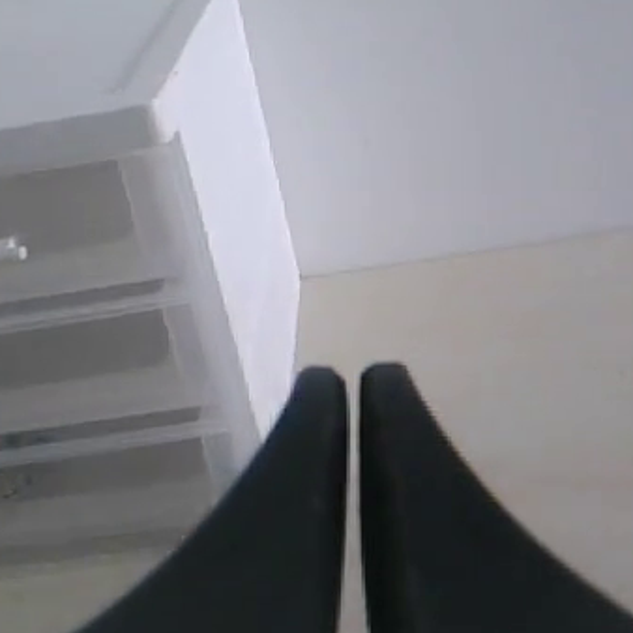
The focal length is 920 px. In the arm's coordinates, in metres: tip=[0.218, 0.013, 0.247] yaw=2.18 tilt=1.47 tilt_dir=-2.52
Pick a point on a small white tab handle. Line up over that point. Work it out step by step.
Small white tab handle: pixel (0, 250)
Spot straight below the gripper: below the image
Gap right in the image ~ -0.174 m
Gap up in the image ~ 0.265 m
Image right, in the arm's axes = (cos(yaw), sin(yaw)) = (cos(2.18), sin(2.18)) = (-0.572, 0.820)
Image up, in the arm's axes = (-sin(yaw), cos(yaw)) = (-0.820, -0.572)
Move = gap right * image right + gap up * image up = -0.174 * (-0.572, 0.820) + 0.265 * (-0.820, -0.572) = (-0.118, -0.294) m
Target = tip + move = (0.218, 0.013) + (-0.118, -0.294) = (0.100, -0.281) m
Length of the move = sqrt((-0.118)**2 + (-0.294)**2) = 0.317 m
Already lined up (within 0.02 m)? 0.317 >= 0.02, so no
